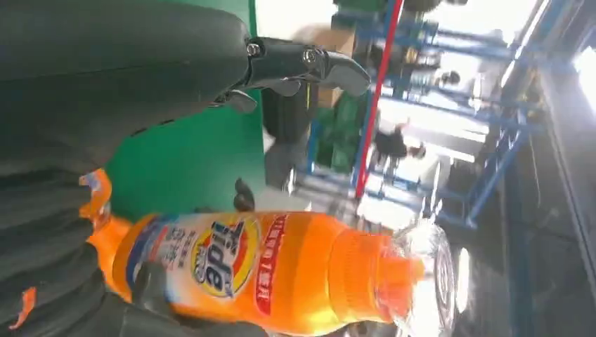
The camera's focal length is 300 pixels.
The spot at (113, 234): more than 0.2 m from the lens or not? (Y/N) Y
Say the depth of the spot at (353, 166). 128.3 in
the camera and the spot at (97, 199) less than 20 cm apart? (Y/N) N
